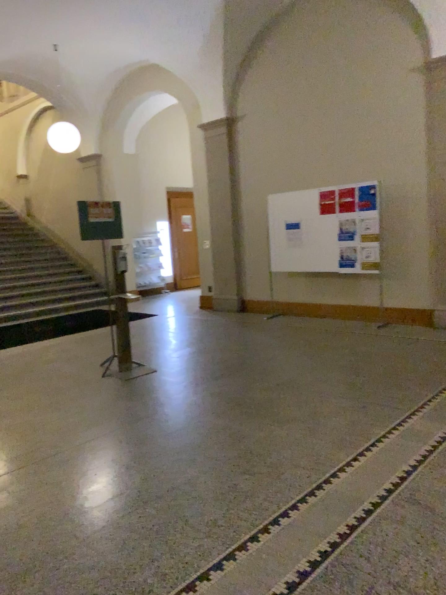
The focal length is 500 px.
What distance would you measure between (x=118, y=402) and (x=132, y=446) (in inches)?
38.0

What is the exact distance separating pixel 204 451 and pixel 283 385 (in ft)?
4.55

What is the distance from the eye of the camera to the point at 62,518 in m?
2.52

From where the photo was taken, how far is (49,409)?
418 centimetres

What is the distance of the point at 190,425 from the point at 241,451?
0.60 meters

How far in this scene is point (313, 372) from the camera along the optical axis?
473 cm

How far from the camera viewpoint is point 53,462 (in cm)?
316

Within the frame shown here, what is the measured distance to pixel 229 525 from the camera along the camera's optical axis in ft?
7.73

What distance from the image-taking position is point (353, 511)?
2406mm

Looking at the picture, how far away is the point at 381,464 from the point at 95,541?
5.16 feet

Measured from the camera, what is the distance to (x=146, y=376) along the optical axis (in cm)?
492

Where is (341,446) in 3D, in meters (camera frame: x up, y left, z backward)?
(-0.97, -0.75, -3.11)

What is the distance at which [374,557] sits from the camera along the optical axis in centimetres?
207

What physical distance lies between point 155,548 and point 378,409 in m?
2.07

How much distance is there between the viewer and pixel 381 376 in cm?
439

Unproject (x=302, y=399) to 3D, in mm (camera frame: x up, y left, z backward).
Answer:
(-880, -647, -4012)

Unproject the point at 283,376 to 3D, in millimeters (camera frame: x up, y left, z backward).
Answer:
(-803, -577, -4656)
